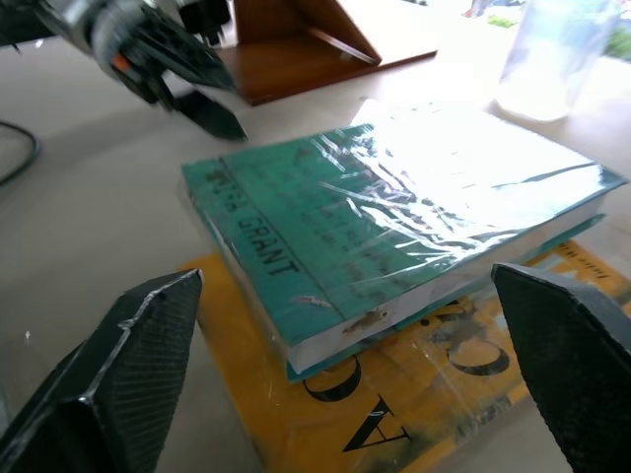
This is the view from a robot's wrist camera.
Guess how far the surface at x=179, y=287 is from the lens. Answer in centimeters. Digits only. 8.6
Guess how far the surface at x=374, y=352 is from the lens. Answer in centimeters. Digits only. 17.4
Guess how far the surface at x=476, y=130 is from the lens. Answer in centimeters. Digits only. 25.9
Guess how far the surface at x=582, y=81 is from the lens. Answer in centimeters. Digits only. 35.9
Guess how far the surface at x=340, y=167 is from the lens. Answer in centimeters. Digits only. 22.1
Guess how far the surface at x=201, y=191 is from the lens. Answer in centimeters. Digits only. 20.4
